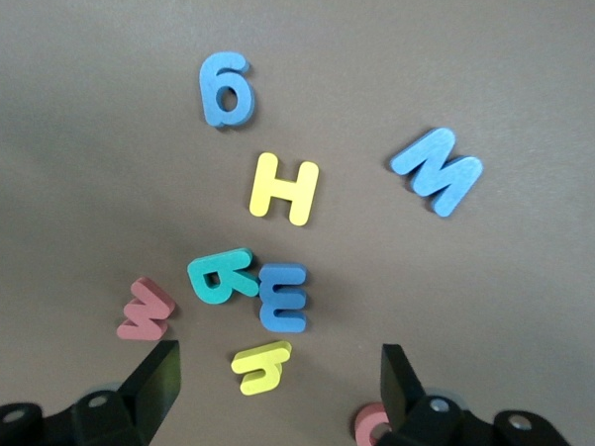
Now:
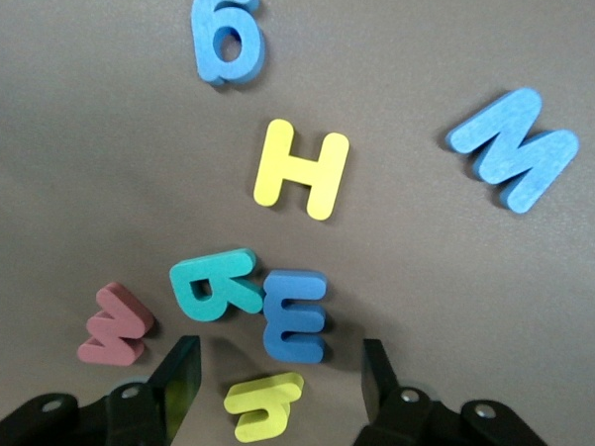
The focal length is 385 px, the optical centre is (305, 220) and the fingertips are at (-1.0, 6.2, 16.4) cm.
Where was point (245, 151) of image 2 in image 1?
[241, 175]
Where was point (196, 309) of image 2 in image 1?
[208, 294]
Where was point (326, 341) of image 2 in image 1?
[307, 315]
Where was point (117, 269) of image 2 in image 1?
[145, 266]
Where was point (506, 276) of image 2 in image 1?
[439, 262]
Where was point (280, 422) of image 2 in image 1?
[275, 378]
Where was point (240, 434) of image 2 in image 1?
[244, 389]
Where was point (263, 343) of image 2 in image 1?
[260, 319]
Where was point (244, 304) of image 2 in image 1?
[244, 289]
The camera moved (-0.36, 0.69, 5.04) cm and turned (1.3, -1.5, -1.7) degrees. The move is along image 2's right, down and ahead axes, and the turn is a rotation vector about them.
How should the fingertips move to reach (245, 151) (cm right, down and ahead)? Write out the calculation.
In image 1: (241, 175)
Lens distortion: small
With the camera's turn undone = (241, 175) rotated by (-1.3, 1.5, 1.7) degrees = (253, 182)
Shift in y = 182 − 151 = 31 px
Pixels from centre = 182 − 220 = -38 px
Depth = (focal length × move down − pixels from centre × move ahead) ÷ shift = (385 × 0.69 − (-38) × 5.04) ÷ 31 = (265.65 − (-191.52)) ÷ 31 = 457.17 ÷ 31 = 14.7 cm
Right of the camera = (x − centre x) × depth ÷ focal length = (245 − 305) × 14.7 ÷ 385 = -2.3 cm
Down from the camera = (y − centre y) × depth ÷ focal length = (151 − 220) × 14.7 ÷ 385 = -2.6 cm
Offset = (right, down, depth) − fingertips = (-2.3, -2.6, 14.7) − (-1.0, 6.2, 16.4) = (-1.3, -8.8, -1.7) cm
Is that point where the fingertips would close? no
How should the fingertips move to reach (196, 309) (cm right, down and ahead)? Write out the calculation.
In image 1: (208, 294)
Lens distortion: small
With the camera's turn undone = (208, 294) rotated by (-1.3, 1.5, 1.7) degrees = (216, 300)
Shift in x = 216 − 196 = 20 px
Pixels from centre = 216 − 305 = -89 px
Depth = (focal length × move right − pixels from centre × move ahead) ÷ shift = (385 × (-0.36) − (-89) × 5.04) ÷ 20 = (-138.6 − (-448.56)) ÷ 20 = 309.96 ÷ 20 = 15.5 cm
Right of the camera = (x − centre x) × depth ÷ focal length = (196 − 305) × 15.5 ÷ 385 = -4.4 cm
Down from the camera = (y − centre y) × depth ÷ focal length = (309 − 220) × 15.5 ÷ 385 = 3.6 cm
Offset = (right, down, depth) − fingertips = (-4.4, 3.6, 15.5) − (-1.0, 6.2, 16.4) = (-3.4, -2.6, -0.9) cm
Is that point where the fingertips would close? no
